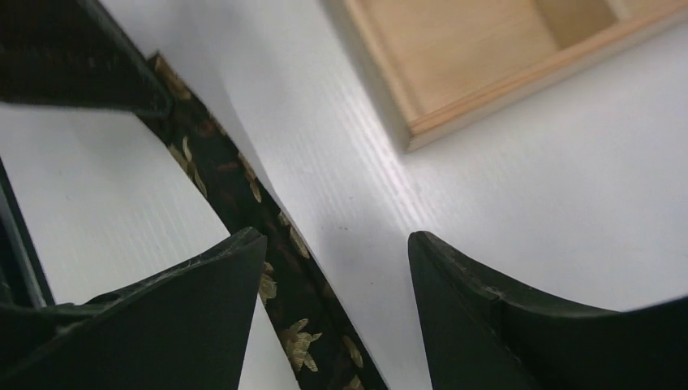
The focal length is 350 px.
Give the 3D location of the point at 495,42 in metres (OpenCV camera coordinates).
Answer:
(0.093, -0.091, 0.210)

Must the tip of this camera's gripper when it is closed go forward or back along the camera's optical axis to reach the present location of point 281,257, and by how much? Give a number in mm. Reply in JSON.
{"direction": "forward", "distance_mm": 61}

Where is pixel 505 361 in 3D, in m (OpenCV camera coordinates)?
(0.031, 0.031, 0.065)

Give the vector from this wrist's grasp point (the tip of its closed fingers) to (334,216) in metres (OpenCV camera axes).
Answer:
(-0.002, -0.004, 0.066)

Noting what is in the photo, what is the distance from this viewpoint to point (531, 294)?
79mm

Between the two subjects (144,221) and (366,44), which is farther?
(144,221)

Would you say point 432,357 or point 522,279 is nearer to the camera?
point 432,357

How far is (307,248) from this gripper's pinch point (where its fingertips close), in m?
0.070

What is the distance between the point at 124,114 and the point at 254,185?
108 mm

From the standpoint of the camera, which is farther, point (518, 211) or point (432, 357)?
point (518, 211)

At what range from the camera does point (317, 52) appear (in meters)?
0.225

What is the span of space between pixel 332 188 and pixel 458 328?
13.8 centimetres

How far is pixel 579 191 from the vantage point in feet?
0.659

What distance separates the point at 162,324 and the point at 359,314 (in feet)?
0.515

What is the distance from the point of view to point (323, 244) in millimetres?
214

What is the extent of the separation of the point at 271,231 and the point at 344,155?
2.53 inches

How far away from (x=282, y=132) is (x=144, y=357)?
0.177 metres

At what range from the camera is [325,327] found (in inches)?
8.03

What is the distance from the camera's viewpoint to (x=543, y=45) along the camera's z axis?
0.677 ft

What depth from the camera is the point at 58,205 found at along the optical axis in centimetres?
23.6

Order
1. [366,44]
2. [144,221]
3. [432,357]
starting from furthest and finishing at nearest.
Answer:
[144,221] → [366,44] → [432,357]

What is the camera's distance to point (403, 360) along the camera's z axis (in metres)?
0.203

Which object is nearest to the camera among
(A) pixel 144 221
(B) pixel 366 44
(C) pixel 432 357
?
(C) pixel 432 357

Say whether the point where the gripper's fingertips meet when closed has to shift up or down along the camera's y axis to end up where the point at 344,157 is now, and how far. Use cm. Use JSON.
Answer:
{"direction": "up", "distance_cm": 4.1}

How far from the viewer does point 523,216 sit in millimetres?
203

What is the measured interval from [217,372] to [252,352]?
0.422 ft

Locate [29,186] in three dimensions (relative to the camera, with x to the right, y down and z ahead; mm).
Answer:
(-216, -5, 240)
